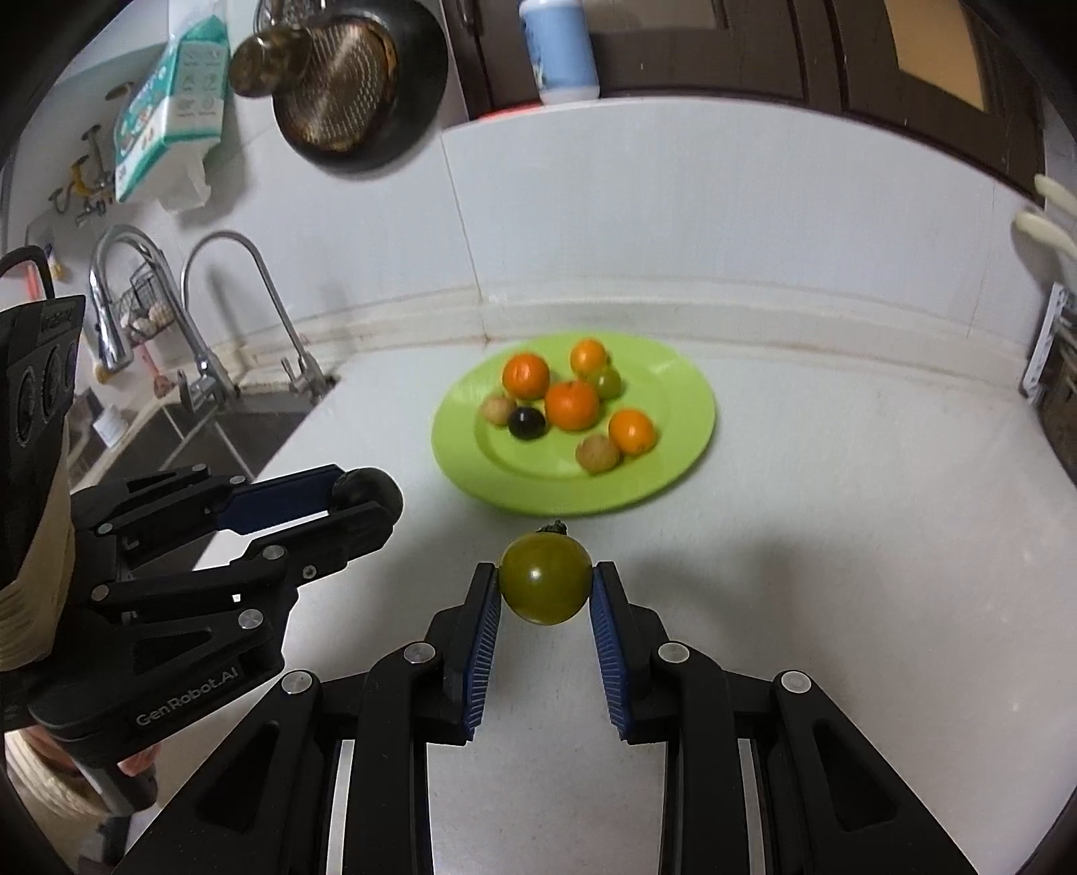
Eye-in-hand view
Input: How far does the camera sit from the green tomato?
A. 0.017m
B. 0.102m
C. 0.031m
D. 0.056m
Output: B
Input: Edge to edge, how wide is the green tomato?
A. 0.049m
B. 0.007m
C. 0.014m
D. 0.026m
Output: D
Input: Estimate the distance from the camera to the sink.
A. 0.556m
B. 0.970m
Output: A
